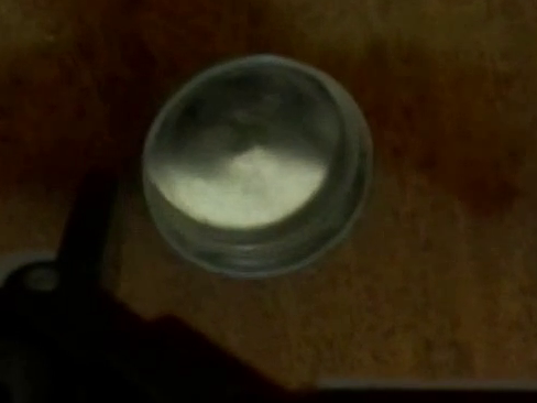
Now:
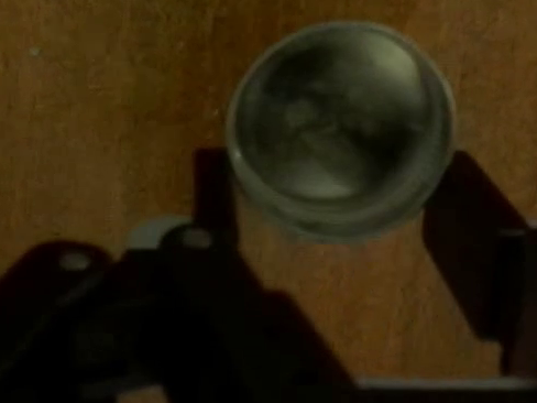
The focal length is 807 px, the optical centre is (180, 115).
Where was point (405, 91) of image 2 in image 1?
moved
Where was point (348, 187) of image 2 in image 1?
moved
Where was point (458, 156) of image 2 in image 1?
on the gripper
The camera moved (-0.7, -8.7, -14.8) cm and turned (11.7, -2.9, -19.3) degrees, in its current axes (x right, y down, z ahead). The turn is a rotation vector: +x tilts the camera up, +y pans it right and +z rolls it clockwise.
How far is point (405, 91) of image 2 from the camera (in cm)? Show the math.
Same point in image 1: it moved, so can't triangulate
Estimated depth ≈ 15.6 cm
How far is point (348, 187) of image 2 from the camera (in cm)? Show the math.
Same point in image 1: it moved, so can't triangulate
Estimated depth ≈ 15.8 cm
